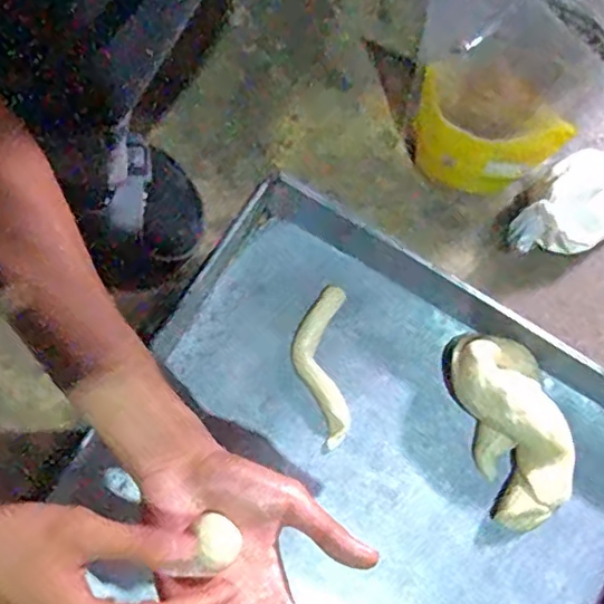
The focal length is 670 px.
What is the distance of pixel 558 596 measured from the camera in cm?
50.4

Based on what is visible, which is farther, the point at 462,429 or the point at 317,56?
the point at 317,56

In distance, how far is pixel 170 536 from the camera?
0.340 meters

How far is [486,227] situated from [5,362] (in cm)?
42.1

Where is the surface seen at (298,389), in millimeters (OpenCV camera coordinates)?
(-3, 73, 551)

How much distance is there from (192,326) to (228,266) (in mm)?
59

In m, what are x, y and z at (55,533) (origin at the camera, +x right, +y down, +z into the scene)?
(-0.125, 0.117, 0.322)

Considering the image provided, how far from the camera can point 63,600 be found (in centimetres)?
30.8

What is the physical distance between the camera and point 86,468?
52.3cm

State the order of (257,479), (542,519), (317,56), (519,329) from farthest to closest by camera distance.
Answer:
(317,56), (519,329), (542,519), (257,479)

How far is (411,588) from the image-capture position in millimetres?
506

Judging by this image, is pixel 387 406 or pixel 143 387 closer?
pixel 143 387

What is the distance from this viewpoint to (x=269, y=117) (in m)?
0.628

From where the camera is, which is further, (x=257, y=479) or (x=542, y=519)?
(x=542, y=519)

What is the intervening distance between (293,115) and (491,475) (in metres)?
0.364

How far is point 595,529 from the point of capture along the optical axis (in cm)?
52.5

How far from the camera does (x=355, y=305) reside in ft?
1.876

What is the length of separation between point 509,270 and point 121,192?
334mm

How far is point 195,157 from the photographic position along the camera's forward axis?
59.4 cm

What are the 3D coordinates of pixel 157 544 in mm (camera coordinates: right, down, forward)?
(-76, 127, 336)

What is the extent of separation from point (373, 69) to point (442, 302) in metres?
0.232

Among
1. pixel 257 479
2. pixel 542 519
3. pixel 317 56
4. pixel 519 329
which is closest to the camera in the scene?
pixel 257 479

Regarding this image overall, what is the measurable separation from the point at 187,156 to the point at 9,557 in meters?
0.379
